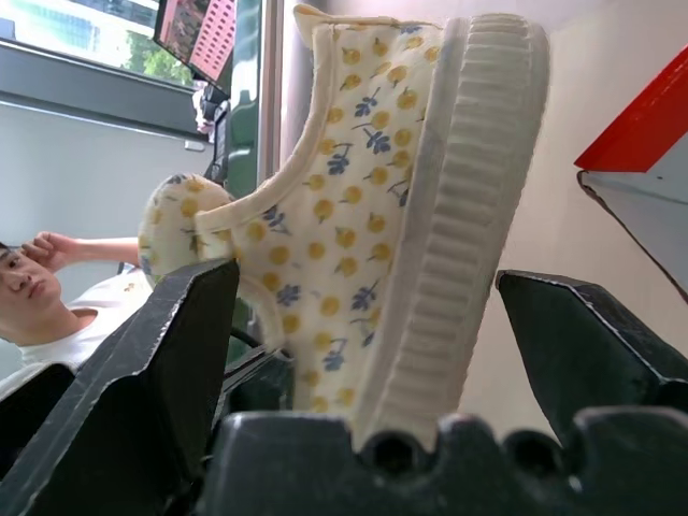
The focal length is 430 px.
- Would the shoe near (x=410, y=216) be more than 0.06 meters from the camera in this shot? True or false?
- true
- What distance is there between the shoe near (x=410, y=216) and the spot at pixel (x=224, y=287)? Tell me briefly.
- approx 0.047 meters
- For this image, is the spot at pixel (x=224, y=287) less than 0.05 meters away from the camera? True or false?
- false
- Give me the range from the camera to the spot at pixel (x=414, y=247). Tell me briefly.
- Roughly 0.101 meters.
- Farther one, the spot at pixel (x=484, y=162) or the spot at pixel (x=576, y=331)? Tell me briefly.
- I think the spot at pixel (x=484, y=162).
